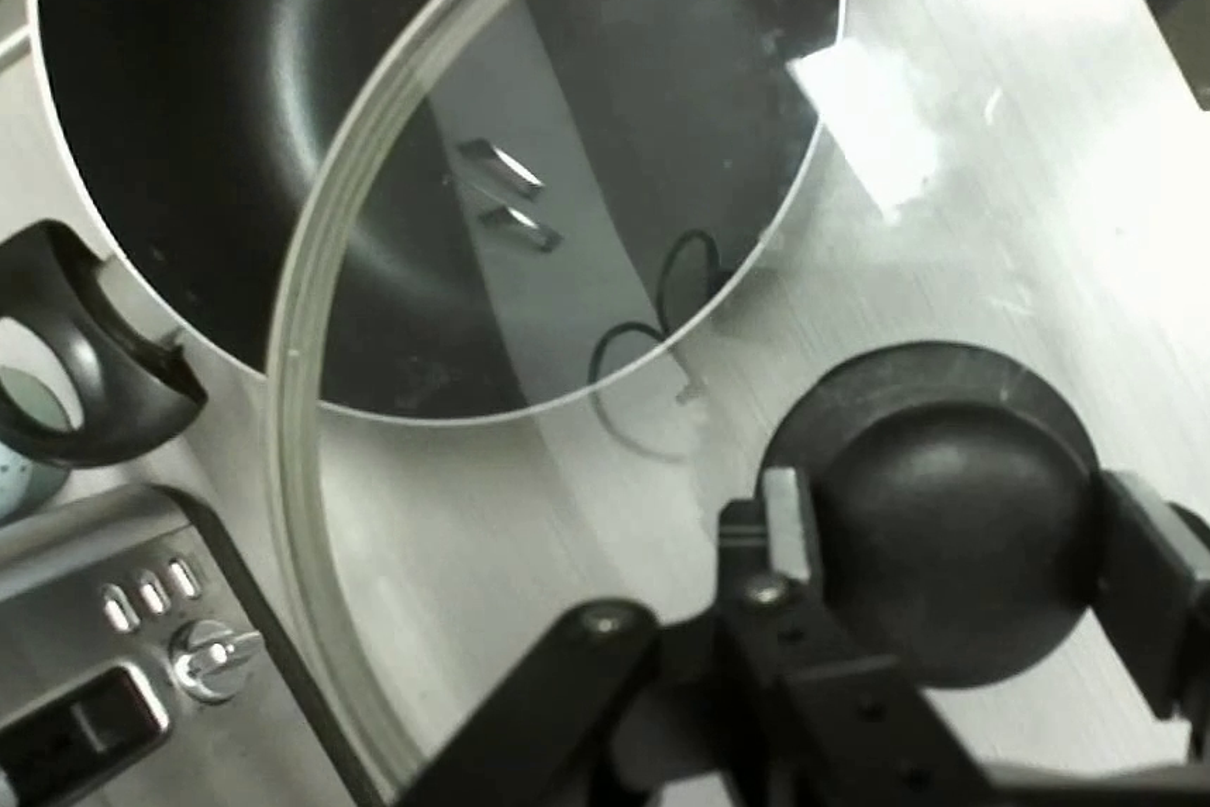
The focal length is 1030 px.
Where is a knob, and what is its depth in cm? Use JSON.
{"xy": [220, 648], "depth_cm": 42.2}
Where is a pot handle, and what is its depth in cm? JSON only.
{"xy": [31, 282], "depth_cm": 33.4}
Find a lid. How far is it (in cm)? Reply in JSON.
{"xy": [1109, 148], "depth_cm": 37.4}
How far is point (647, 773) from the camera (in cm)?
11.8
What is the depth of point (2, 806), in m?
0.34
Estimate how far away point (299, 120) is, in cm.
40.1
